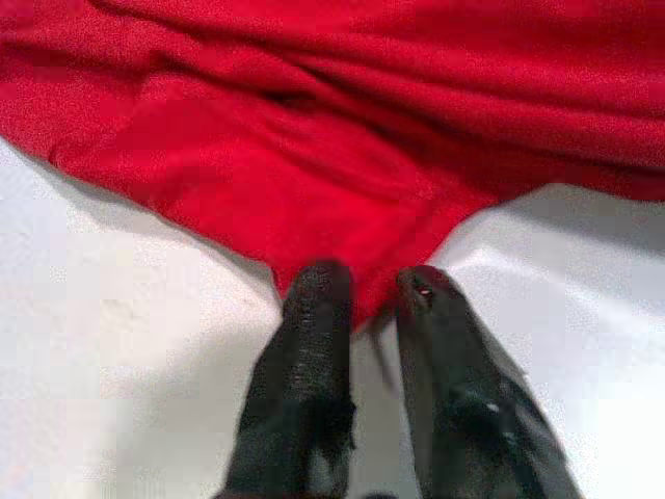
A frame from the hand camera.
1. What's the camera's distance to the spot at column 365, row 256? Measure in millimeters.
111
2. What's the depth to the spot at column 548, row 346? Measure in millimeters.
101
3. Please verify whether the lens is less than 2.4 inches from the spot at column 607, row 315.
no
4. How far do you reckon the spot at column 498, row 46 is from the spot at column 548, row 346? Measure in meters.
0.071
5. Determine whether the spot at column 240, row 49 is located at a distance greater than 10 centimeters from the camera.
yes
